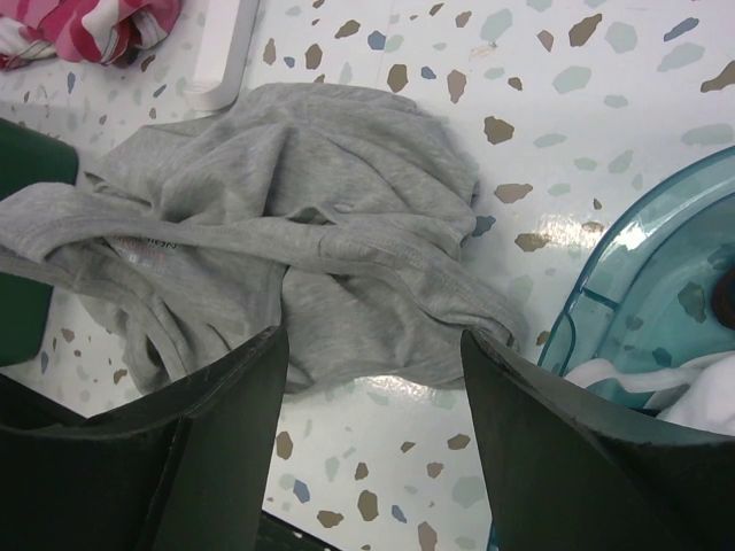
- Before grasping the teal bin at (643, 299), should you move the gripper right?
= yes
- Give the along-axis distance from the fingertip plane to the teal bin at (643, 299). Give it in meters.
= 0.057
